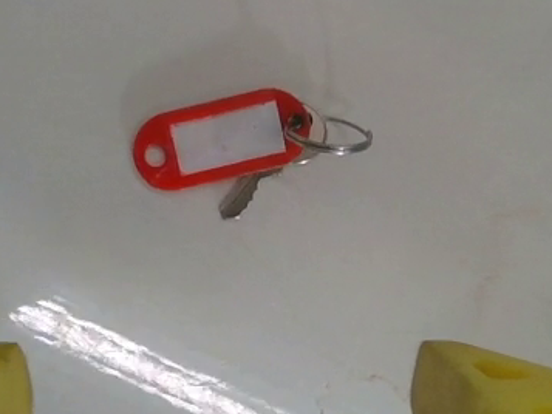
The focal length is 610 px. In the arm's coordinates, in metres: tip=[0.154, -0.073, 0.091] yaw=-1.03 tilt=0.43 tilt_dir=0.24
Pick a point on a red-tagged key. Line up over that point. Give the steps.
Red-tagged key: at (223, 139)
Where the gripper would land: (182, 260)
Error right in the picture ~ 0.012 m
Error up in the picture ~ 0.034 m
Picture right, in the arm's axes = (cos(yaw), sin(yaw)) = (cos(-1.03), sin(-1.03)) = (0.515, -0.857)
Picture up, in the arm's axes = (-sin(yaw), cos(yaw)) = (0.857, 0.515)
Move = error right * picture right + error up * picture up = 0.012 * (0.515, -0.857) + 0.034 * (0.857, 0.515) = (0.035, 0.007) m
Target = tip + move = (0.154, -0.073) + (0.035, 0.007) = (0.189, -0.066) m
Distance to move = sqrt(0.035**2 + 0.007**2) = 0.036 m
Lined up before moving (within 0.02 m)? 0.036 >= 0.02, so no
